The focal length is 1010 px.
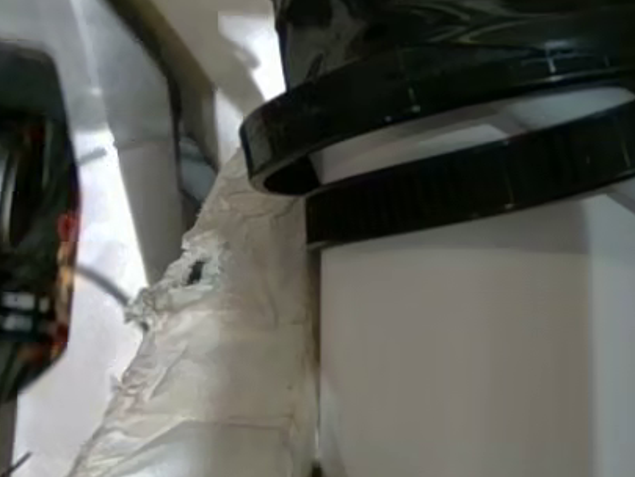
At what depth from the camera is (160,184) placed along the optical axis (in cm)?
88.4

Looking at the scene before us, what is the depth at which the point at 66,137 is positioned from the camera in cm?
86.0

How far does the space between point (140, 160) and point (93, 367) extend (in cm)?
19.0

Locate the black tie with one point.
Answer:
[515,2]

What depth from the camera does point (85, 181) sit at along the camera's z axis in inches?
34.14

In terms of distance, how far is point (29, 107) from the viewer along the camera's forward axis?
85.1 cm

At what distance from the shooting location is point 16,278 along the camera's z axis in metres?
0.945

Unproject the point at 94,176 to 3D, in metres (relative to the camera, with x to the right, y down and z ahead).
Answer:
(-0.181, -0.052, 0.867)

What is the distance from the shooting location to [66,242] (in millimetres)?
902

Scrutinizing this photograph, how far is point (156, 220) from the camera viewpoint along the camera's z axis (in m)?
0.891

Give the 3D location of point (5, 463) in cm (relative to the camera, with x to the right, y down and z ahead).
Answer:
(-28.0, 20.4, 96.6)

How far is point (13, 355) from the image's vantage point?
0.960 meters
